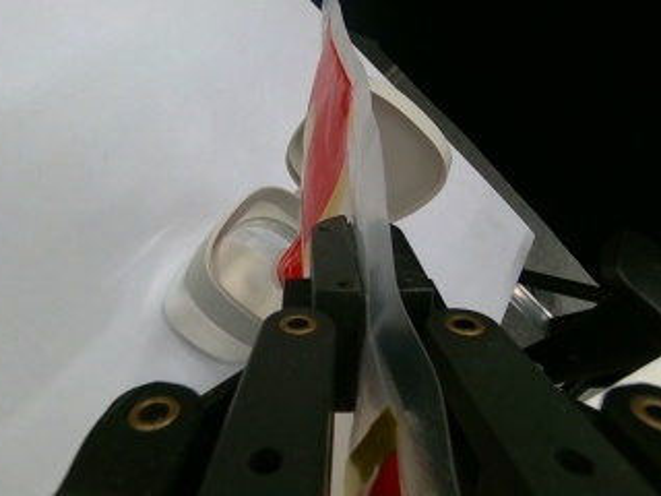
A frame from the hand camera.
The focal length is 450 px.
Along the optical axis, the spot at x=360, y=319 is offset behind the spot at x=323, y=373 by 1 inch.
Along the optical axis, the spot at x=238, y=133 is offset behind the spot at x=302, y=331 by 12 inches.
Judging by eye, the spot at x=116, y=294 is 11 inches from the camera.
The range from the camera to the spot at x=25, y=102 is 11 inches.
The estimated depth of the spot at x=178, y=373 from the camera is 11 inches.
Between the spot at x=238, y=133 and the spot at x=302, y=331, the distance is 13 inches.
Taking depth into account, the spot at x=323, y=373 and the spot at x=360, y=319 are 1 inch apart.
